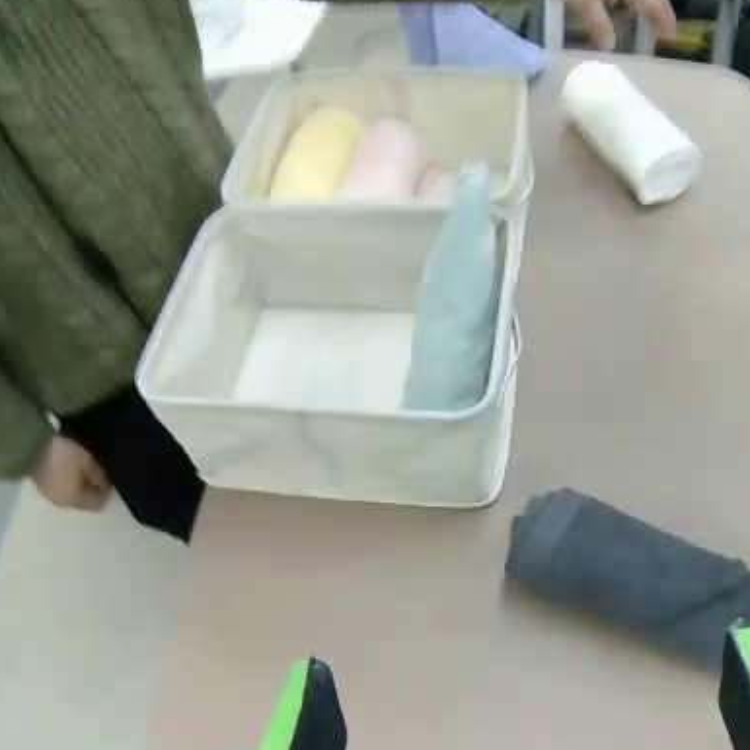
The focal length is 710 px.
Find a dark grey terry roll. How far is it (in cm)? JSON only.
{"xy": [585, 556], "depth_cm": 49.2}
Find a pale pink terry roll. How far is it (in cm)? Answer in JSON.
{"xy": [382, 172], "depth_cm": 69.6}
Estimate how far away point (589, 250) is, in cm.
73.1
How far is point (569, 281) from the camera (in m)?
0.710
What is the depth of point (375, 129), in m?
0.746
